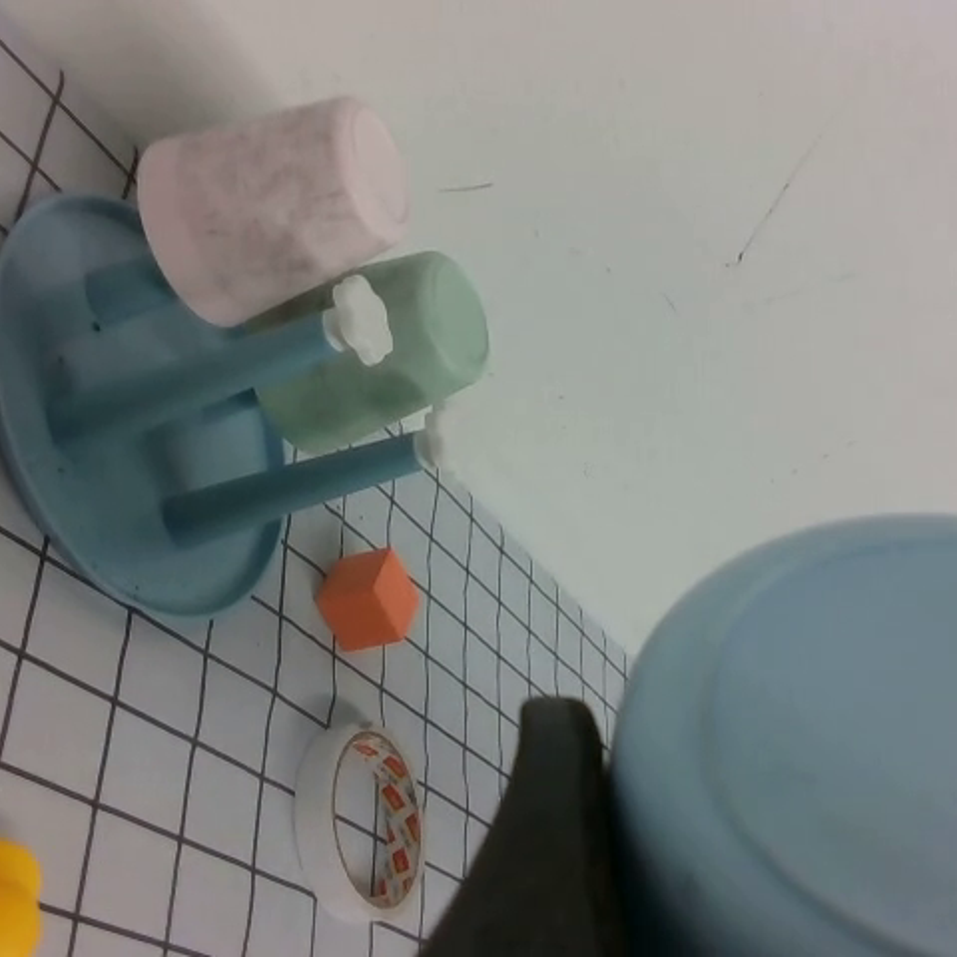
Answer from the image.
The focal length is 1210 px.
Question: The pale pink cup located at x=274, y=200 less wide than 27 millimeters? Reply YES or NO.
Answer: NO

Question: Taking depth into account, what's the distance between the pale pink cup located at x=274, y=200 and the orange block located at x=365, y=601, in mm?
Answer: A straight line from the pale pink cup located at x=274, y=200 to the orange block located at x=365, y=601 would be 232 millimeters long.

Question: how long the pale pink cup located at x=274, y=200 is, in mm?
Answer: The actual length of the pale pink cup located at x=274, y=200 is close to 104 millimeters.

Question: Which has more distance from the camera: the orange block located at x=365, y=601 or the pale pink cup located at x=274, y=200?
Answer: Of the pair the pale pink cup located at x=274, y=200 and the orange block located at x=365, y=601, the one farther out is the orange block.

